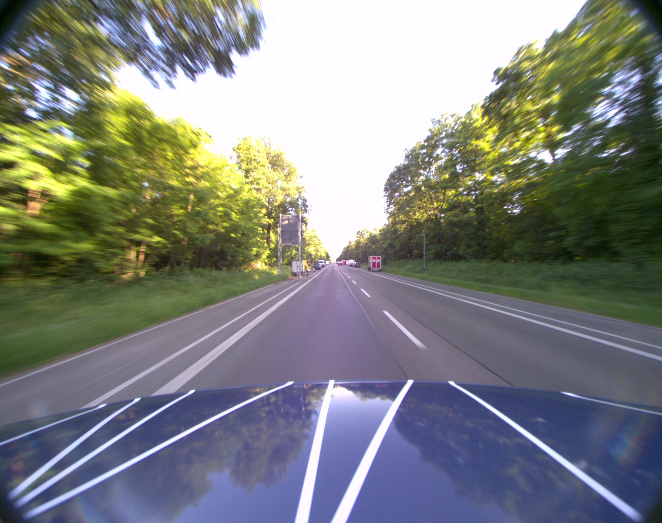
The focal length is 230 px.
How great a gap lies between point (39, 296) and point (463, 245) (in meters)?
35.1

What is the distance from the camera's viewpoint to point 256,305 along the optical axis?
9728 millimetres

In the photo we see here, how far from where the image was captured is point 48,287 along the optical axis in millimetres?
9675

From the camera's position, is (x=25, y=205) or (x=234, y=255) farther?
(x=234, y=255)

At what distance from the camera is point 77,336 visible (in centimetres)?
502

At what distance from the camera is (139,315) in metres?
6.74

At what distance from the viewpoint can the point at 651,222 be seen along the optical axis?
35.1 feet

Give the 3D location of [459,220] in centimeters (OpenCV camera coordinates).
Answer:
(1492, -509, 2721)

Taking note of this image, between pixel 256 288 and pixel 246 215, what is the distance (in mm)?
9671

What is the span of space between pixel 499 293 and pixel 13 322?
18.0 m

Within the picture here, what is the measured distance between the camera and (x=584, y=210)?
13.6 meters

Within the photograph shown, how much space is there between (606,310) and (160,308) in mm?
14201

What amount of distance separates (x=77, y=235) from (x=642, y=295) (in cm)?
2331

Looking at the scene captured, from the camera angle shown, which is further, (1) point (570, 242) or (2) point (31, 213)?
(1) point (570, 242)

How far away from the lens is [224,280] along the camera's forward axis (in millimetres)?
19009

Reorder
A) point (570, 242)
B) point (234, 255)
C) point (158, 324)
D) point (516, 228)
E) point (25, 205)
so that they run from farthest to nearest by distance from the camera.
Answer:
point (234, 255) → point (516, 228) → point (570, 242) → point (25, 205) → point (158, 324)

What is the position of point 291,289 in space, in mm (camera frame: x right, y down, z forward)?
(-2647, 1613, 14905)

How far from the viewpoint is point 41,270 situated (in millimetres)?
11211

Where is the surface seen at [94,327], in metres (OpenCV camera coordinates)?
(-5.92, 1.56, 5.78)

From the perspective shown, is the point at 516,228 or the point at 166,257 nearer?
the point at 166,257

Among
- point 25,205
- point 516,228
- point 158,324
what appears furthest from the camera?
point 516,228

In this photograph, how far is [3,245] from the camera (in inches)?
348

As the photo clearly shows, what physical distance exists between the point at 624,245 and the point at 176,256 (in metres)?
27.5
